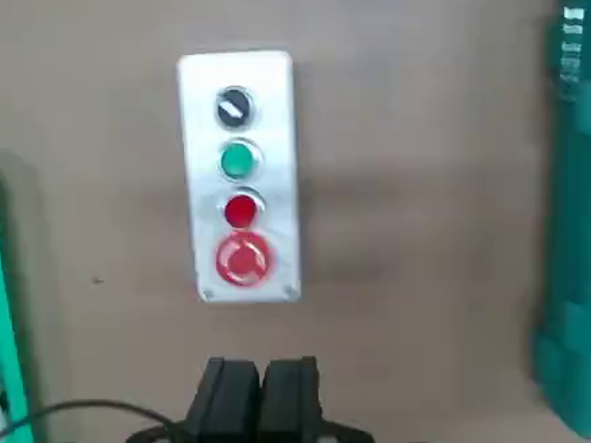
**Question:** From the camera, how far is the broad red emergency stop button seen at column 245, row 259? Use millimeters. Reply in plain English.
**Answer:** 345 mm.

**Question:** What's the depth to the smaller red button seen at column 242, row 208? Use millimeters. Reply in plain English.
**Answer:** Roughly 343 mm from the viewpoint.

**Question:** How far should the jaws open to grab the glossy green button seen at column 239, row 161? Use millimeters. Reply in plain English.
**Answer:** My estimate is 23 mm.

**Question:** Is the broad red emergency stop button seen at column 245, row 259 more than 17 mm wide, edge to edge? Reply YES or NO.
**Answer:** YES.

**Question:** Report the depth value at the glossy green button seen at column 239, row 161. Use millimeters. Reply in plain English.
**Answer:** Maybe 337 mm.

